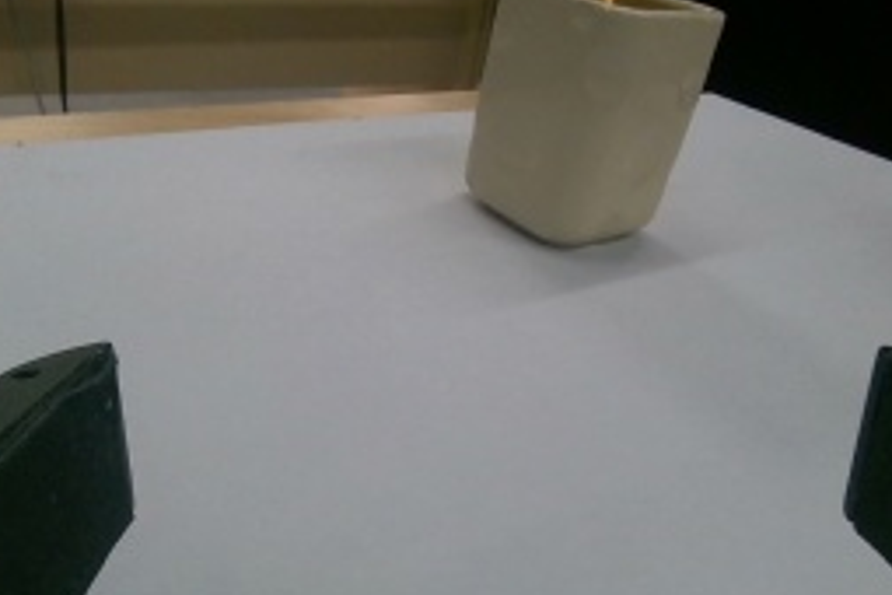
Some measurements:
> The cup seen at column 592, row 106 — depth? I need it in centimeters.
about 32.1 cm
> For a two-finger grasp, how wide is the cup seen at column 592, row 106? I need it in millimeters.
about 94 mm
